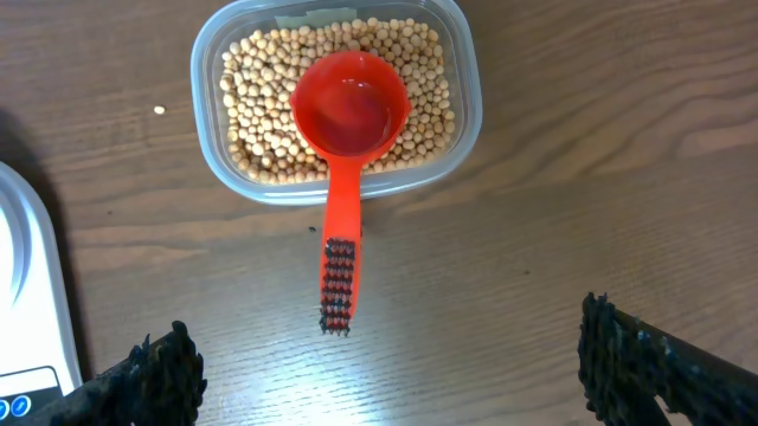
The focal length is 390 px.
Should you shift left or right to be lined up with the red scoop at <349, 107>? Left.
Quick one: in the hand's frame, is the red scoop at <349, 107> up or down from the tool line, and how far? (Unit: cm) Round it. Up: 3 cm.
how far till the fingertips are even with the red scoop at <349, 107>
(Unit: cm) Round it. Roughly 16 cm.
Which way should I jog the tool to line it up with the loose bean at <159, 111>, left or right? Left.
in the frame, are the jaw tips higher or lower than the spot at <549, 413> Higher.
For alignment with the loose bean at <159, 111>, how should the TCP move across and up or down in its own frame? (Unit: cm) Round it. Left: 16 cm and up: 2 cm.
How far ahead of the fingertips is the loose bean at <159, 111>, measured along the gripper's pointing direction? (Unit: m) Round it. Roughly 0.21 m.
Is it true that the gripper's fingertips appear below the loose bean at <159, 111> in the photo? Yes.
